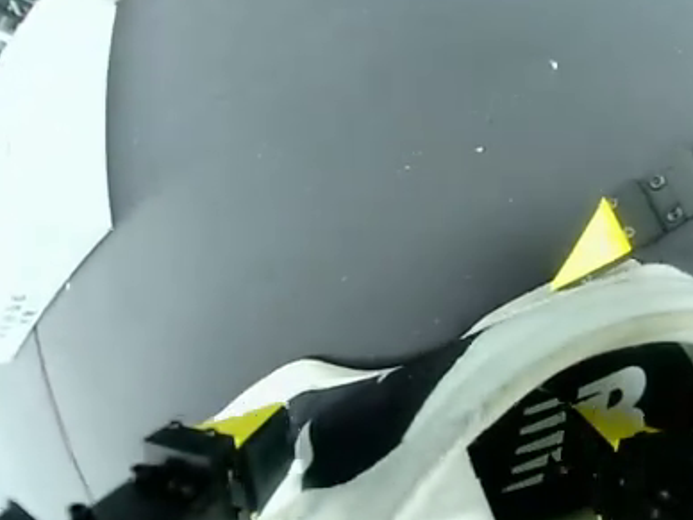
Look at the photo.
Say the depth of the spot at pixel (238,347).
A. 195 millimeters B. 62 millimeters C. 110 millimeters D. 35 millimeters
A.
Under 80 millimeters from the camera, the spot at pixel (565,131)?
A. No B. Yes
A.
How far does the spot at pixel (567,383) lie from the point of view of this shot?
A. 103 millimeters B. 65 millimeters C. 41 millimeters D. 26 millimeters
A.
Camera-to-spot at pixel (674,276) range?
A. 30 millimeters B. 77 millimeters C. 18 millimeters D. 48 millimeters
B.
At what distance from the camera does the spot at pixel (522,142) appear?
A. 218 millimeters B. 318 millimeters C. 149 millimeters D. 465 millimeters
C.
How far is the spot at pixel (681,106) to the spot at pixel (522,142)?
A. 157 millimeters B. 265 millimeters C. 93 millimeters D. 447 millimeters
C.
